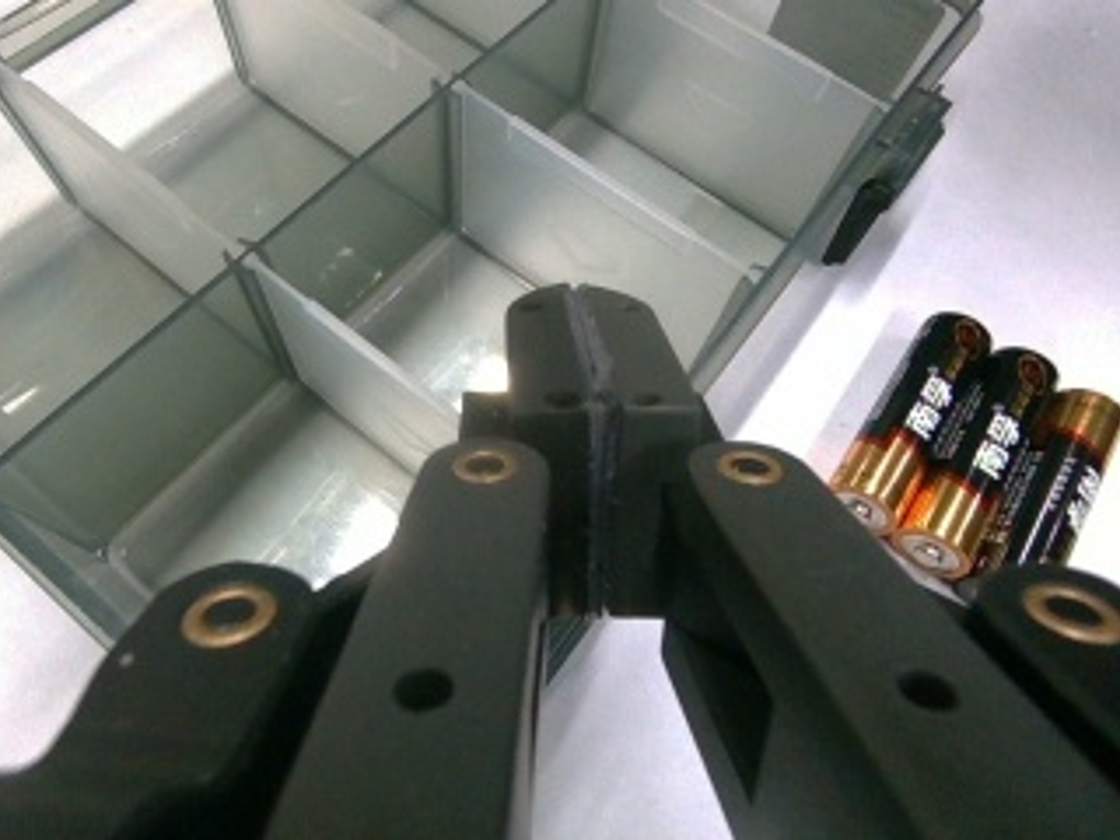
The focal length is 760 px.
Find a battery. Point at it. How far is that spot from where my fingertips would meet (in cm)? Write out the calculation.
Where the fingertips would meet: pixel (562, 387), depth: about 10.8 cm
Battery: pixel (890, 449), depth: about 14.1 cm
Ahead = object depth - fingertip depth = 14.1 - 10.8 = 3.3 cm
Right of the fingertips: about 6.3 cm
Down from the fingertips: about 1.0 cm
Total distance = sqrt(ahead^2 + right^2 + down^2) = sqrt(3.3^2 + 6.3^2 + 1.0^2) = 7.2 cm
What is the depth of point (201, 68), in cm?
18.1
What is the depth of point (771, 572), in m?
0.056
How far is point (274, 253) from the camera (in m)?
0.121
